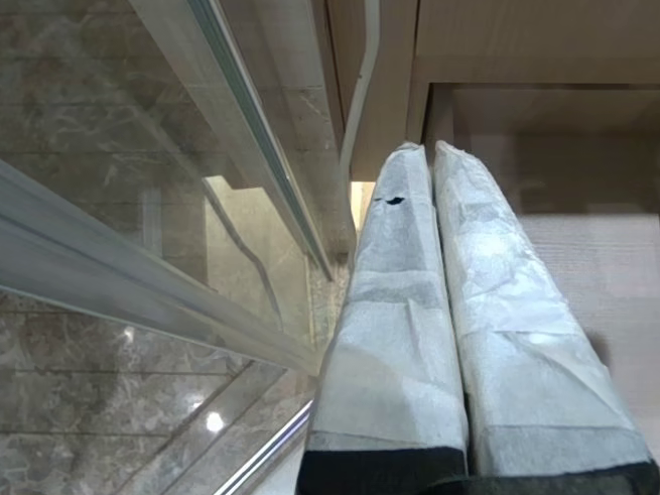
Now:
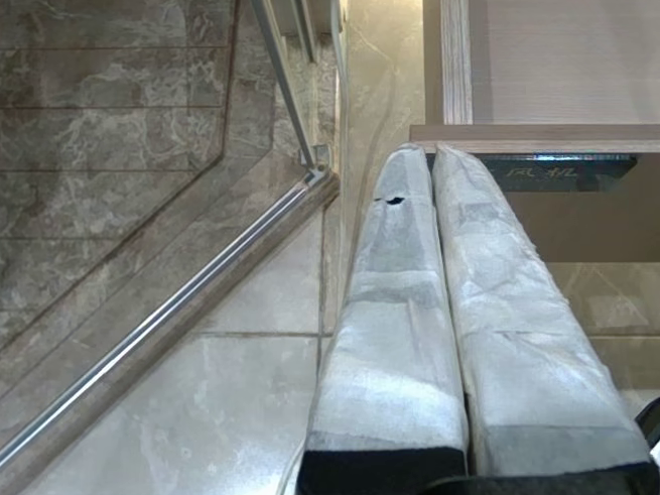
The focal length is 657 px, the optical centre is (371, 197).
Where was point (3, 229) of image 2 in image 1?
[71, 425]
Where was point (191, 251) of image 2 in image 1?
[230, 447]
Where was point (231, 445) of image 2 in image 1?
out of view
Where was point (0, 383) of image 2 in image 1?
out of view
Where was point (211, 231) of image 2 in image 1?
[246, 429]
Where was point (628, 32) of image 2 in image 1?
[592, 331]
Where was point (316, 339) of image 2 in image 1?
out of view
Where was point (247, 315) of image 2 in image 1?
out of view
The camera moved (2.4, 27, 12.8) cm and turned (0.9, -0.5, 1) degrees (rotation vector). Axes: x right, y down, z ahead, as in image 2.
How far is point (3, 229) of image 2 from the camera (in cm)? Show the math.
In image 1: (71, 425)
Lens distortion: small
Without the rotation = (71, 425) rotated by (-0.9, 0.5, -1) degrees = (80, 441)
Disparity in y = 441 − 229 = 212 px
Pixels from centre = 441 − 197 = 244 px
Depth = (focal length × move down − pixels from centre × move ahead) ÷ disparity = (657 × 27 − 244 × 12.8) ÷ 212 = (17739 − 3123.2) ÷ 212 = 14615.8 ÷ 212 = 68.9 cm
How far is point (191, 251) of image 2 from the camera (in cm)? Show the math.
In image 1: (230, 447)
Lens distortion: small
Without the rotation = (230, 447) rotated by (-0.9, 0.5, -1) degrees = (240, 461)
Disparity in y = 461 − 251 = 210 px
Pixels from centre = 461 − 197 = 264 px
Depth = (focal length × move down − pixels from centre × move ahead) ÷ disparity = (657 × 27 − 264 × 12.8) ÷ 210 = (17739 − 3379.2) ÷ 210 = 14359.8 ÷ 210 = 68.4 cm
